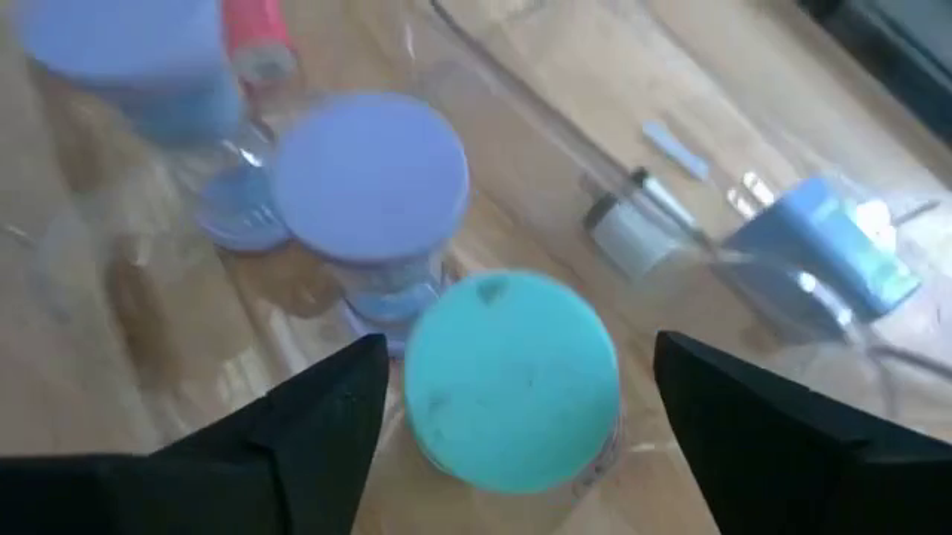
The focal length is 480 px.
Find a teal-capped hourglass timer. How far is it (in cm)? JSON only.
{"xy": [509, 381], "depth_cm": 9.3}
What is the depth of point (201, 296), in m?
0.196
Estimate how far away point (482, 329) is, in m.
0.096
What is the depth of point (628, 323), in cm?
20.6
